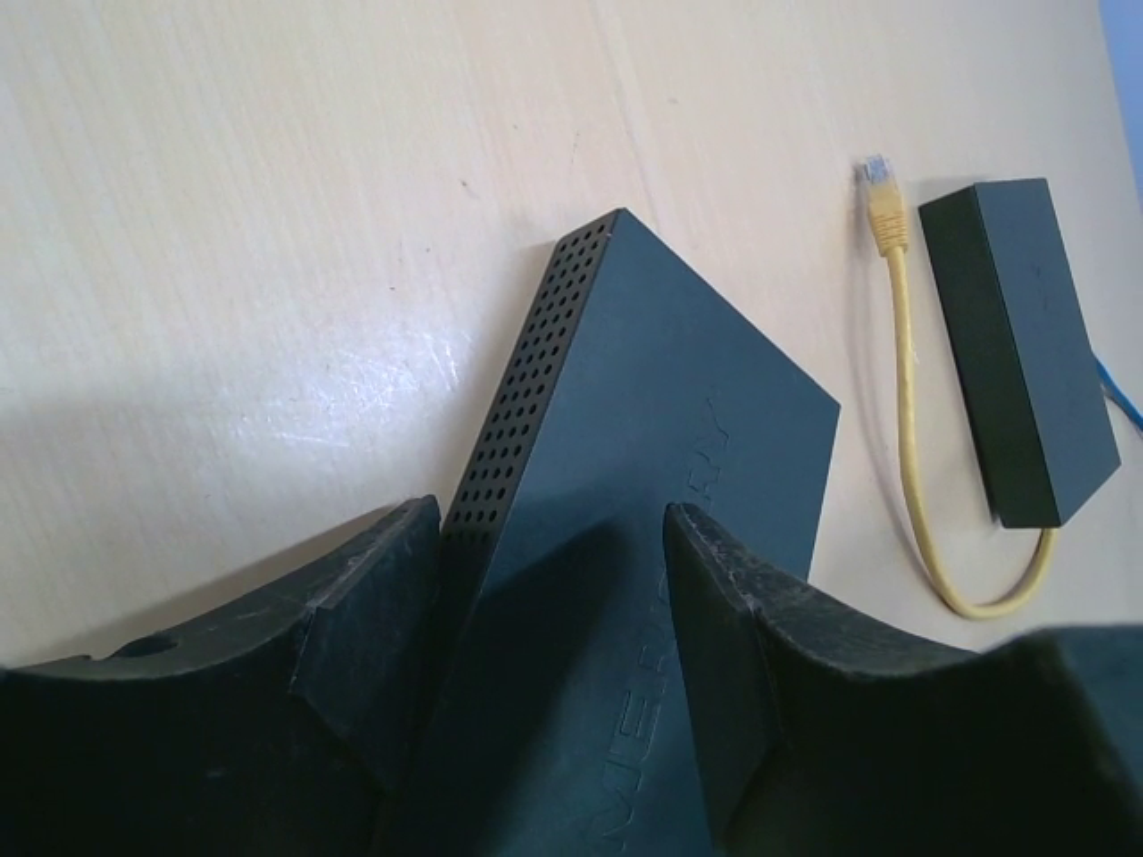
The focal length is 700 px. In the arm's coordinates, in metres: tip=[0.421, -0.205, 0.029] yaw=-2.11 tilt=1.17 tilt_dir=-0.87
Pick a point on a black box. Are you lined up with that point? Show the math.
Black box: at (1018, 334)
Going straight down, the gripper lands at: (549, 514)
Gap right in the picture ≈ 0.247 m
Gap up in the picture ≈ 0.085 m
Picture right, in the arm's axes = (cos(yaw), sin(yaw)) = (cos(-2.11), sin(-2.11)) = (-0.513, -0.858)
Picture up, in the arm's axes = (-sin(yaw), cos(yaw)) = (0.858, -0.513)
Move = gap right * picture right + gap up * picture up = 0.247 * (-0.513, -0.858) + 0.085 * (0.858, -0.513) = (-0.054, -0.256) m
Target = tip + move = (0.421, -0.205) + (-0.054, -0.256) = (0.367, -0.461) m
Distance to move = sqrt((-0.054)^2 + (-0.256)^2) = 0.262 m
Lined up (within 0.02 m)? 0.262 >= 0.02, so no
